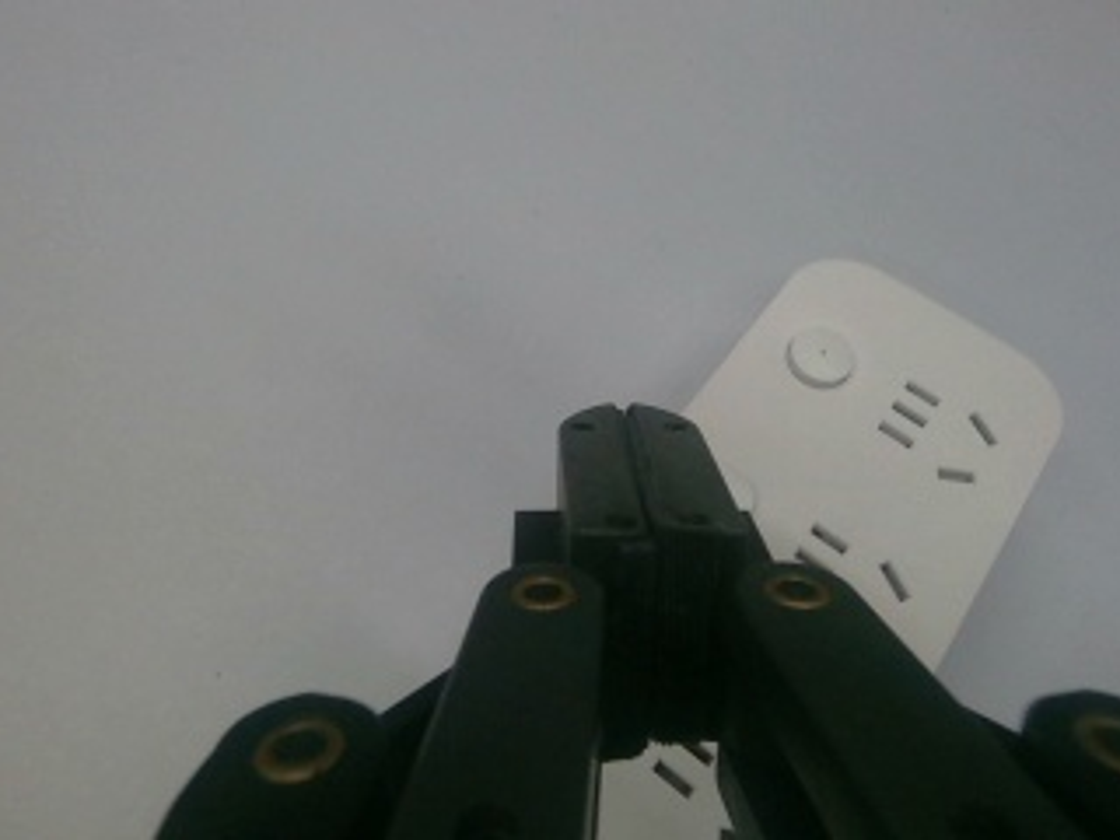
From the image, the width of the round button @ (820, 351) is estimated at 15 millimetres.
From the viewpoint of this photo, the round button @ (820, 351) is 163 millimetres away.
